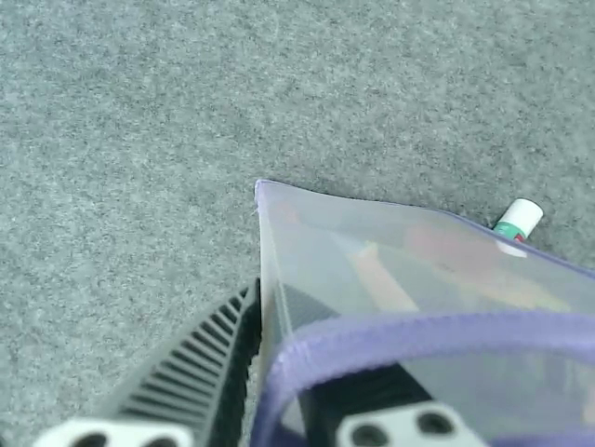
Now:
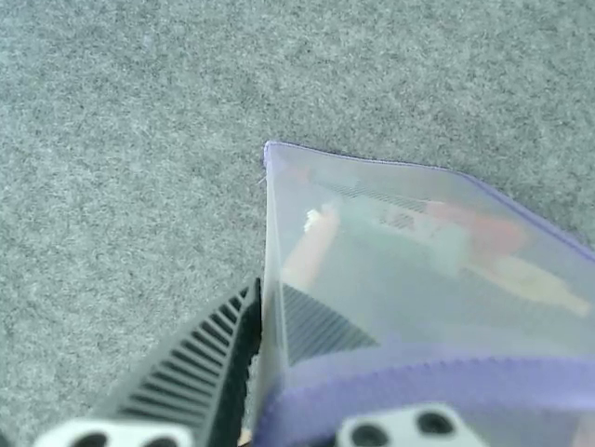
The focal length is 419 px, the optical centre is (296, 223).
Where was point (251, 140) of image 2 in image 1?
[244, 171]
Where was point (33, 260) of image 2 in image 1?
[38, 287]
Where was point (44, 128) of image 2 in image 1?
[50, 163]
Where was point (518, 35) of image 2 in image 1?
[490, 71]
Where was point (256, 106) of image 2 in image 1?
[248, 140]
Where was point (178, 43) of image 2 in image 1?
[175, 83]
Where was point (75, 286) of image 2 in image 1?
[78, 311]
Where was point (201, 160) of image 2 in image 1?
[197, 190]
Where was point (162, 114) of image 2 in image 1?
[160, 148]
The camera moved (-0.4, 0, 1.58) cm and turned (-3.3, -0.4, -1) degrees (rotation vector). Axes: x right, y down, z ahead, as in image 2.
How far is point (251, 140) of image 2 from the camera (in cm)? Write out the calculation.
Same point in image 1: (244, 171)
Lens distortion: small
Corrected for the turn = (244, 171) rotated by (3.3, 0.4, 1) degrees = (248, 145)
Disparity in y = 145 − 140 = 5 px, too small to triangulate
Estimated depth ≈ 26.6 cm
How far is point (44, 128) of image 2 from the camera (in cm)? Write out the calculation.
Same point in image 1: (50, 163)
Lens distortion: small
Corrected for the turn = (50, 163) rotated by (3.3, 0.4, 1) degrees = (53, 134)
Disparity in x = 53 − 44 = 9 px, too small to triangulate
Estimated depth ≈ 25.7 cm
